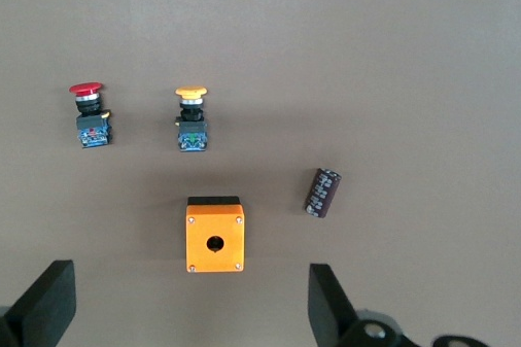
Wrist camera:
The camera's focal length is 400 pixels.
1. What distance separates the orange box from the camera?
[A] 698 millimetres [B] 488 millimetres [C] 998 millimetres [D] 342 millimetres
B
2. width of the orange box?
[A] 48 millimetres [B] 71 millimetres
B
